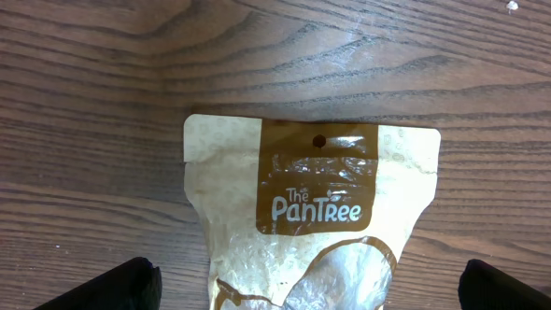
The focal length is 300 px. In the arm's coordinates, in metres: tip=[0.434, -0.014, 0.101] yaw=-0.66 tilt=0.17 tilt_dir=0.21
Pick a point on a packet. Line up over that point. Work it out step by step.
Packet: at (310, 192)
Where the gripper would land: (283, 182)
Error right in the image ≈ 0.015 m
Error up in the image ≈ -0.006 m
Image right, in the arm's axes = (cos(yaw), sin(yaw)) = (cos(-0.66), sin(-0.66)) = (0.790, -0.613)
Image up, in the arm's axes = (-sin(yaw), cos(yaw)) = (0.613, 0.790)
Move = error right × image right + error up × image up = 0.015 × (0.790, -0.613) + (-0.006) × (0.613, 0.790) = (0.008, -0.014) m
Goal = tip + move = (0.434, -0.014) + (0.008, -0.014) = (0.442, -0.028) m
Length of the move = √(0.008² + (-0.014)²) = 0.016 m
Lined up already (within 0.02 m)? 0.016 < 0.02, so yes
